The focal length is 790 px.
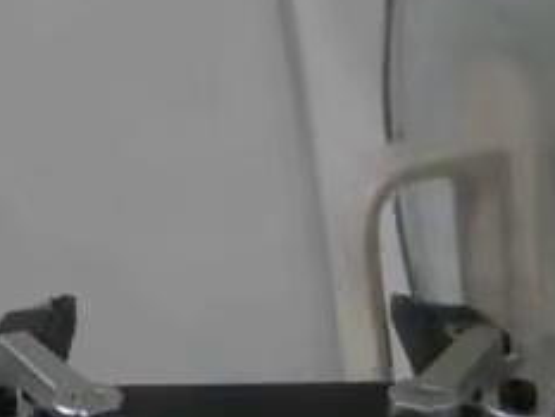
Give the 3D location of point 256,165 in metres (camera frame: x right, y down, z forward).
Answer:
(-0.015, -0.029, 0.517)

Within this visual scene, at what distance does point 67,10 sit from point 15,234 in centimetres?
14.6

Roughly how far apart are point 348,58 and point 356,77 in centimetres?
1.1

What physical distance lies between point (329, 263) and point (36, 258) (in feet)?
0.633

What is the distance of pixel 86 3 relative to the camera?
468 mm

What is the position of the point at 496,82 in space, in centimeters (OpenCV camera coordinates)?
(7.1, -4.2, 26.3)

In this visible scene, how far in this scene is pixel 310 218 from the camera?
0.533 meters

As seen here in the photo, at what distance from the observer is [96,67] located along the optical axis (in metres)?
0.478

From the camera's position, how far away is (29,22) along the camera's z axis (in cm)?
46.2

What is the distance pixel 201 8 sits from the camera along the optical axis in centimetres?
48.5

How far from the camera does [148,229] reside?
512 mm

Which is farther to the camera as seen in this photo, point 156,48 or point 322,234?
point 322,234

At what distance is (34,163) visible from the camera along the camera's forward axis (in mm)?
484

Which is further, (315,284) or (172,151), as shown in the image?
(315,284)

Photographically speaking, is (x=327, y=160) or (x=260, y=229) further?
(x=260, y=229)

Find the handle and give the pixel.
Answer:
(453,234)

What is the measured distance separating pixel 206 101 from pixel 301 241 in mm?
114

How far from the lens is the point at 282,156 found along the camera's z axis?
20.44 inches
